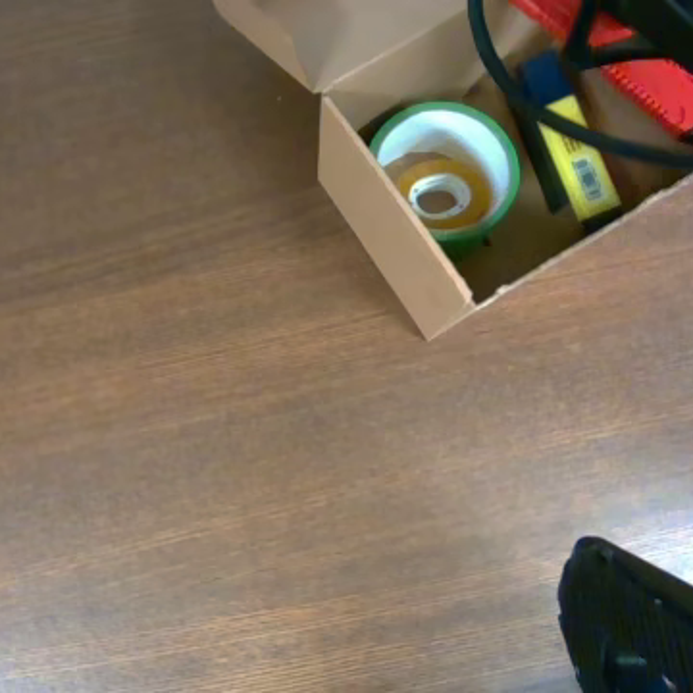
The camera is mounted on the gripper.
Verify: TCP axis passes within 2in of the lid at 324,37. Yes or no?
No
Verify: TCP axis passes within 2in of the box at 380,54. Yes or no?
No
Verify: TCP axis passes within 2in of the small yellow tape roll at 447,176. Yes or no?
No
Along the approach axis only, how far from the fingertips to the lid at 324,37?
Roughly 30.6cm
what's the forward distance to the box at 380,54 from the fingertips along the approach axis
Roughly 29.9cm
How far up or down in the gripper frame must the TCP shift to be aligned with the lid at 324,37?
Up by 7.5cm
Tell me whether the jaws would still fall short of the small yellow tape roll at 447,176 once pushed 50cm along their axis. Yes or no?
No
